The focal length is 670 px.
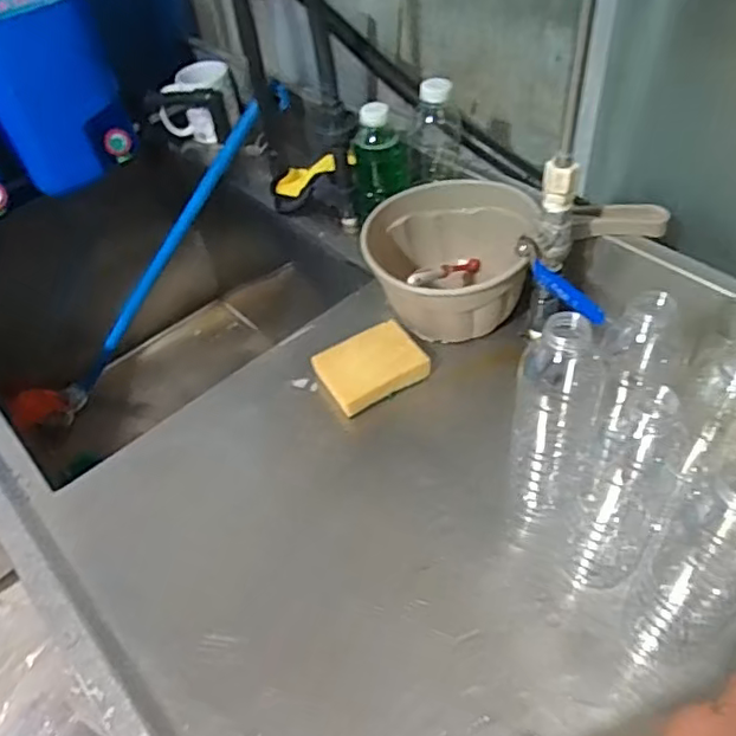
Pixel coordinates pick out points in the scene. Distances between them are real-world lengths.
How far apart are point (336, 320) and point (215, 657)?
36.7 centimetres

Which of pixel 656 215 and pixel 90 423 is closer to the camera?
pixel 656 215

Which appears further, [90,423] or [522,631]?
[90,423]

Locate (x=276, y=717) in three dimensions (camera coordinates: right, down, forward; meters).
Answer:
(-0.069, 0.263, 0.501)

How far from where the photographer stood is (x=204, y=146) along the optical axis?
1.100 metres

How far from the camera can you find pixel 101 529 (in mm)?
613

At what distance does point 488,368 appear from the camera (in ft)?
2.228

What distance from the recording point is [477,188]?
2.390ft

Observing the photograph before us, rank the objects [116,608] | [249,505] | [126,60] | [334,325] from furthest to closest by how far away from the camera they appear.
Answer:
[126,60]
[334,325]
[249,505]
[116,608]

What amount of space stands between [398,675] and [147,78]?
0.910 metres

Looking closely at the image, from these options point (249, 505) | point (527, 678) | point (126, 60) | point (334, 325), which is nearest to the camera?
point (527, 678)

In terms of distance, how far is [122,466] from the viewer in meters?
0.652

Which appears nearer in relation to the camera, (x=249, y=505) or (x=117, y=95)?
(x=249, y=505)

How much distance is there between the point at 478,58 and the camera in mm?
847

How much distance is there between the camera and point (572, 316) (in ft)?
1.446

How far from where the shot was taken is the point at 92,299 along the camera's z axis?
126.5 centimetres

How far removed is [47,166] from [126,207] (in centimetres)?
30.9

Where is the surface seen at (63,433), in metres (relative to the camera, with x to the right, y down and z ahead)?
(-0.535, 0.115, 1.168)

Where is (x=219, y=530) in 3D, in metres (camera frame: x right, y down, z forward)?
(-0.136, 0.149, 0.608)

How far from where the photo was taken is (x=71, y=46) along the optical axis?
0.889 meters

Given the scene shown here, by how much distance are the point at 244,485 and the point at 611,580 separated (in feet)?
1.096

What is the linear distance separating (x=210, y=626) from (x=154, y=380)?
0.780m

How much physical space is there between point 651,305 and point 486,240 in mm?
341
